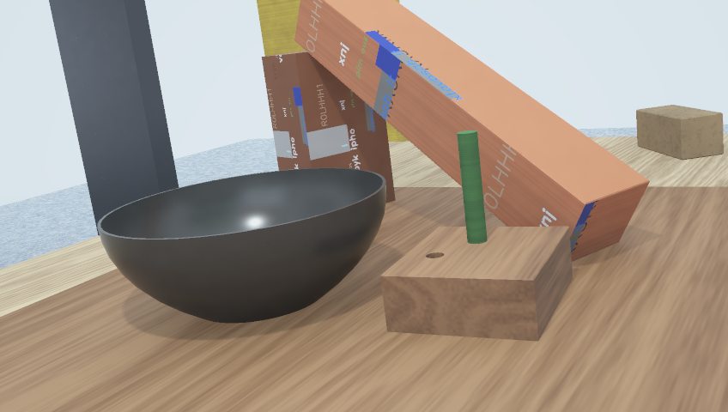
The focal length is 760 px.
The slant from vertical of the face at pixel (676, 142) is 0 degrees.
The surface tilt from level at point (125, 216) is 85 degrees.
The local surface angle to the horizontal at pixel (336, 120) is 90 degrees.
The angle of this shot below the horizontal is 13 degrees.
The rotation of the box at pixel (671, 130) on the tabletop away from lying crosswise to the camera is 85 degrees.
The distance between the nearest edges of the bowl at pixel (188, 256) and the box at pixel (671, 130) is 0.286 m.
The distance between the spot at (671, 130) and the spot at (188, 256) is 0.416 m.
